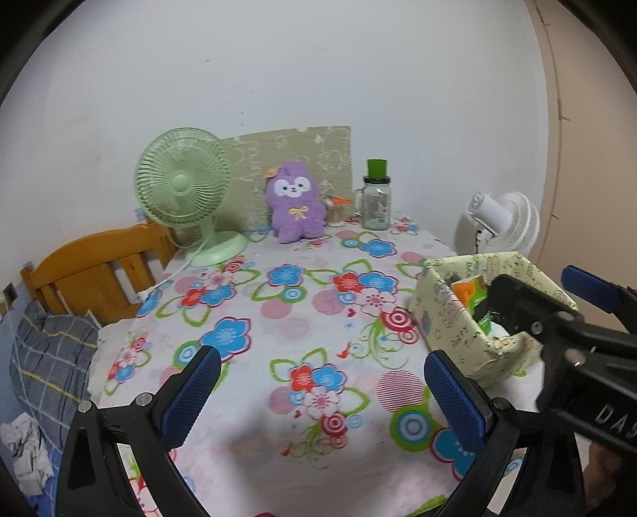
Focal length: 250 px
If you trim the photo inward from its left edge, which gets cut off first, the green desk fan or the purple plush toy? the green desk fan
After the green desk fan and the purple plush toy trade places, the purple plush toy ends up on which side of where it started in the image, left or right? left
Would a student be correct in claiming the camera is closer to the purple plush toy than to the green desk fan? no
